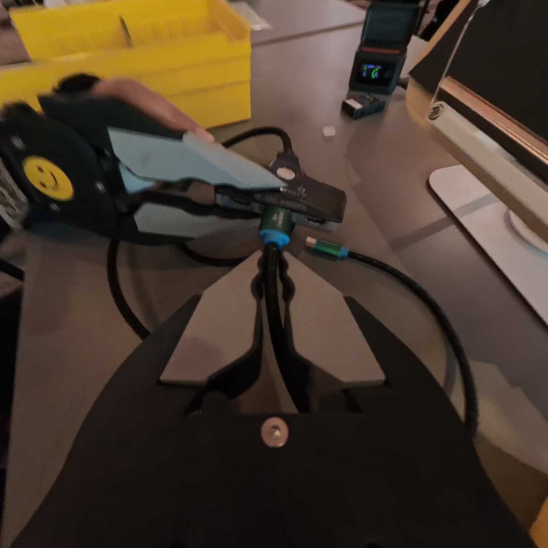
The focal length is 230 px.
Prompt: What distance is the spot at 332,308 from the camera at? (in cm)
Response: The camera is 8.9cm from the spot at 332,308.

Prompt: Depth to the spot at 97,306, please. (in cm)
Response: Maybe 21.1cm.

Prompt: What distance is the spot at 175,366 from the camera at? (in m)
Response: The depth is 0.067m.

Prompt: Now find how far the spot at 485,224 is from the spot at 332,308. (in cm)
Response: It's about 26.3cm.

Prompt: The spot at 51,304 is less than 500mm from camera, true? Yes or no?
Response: Yes

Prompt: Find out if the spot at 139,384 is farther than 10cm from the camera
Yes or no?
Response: No

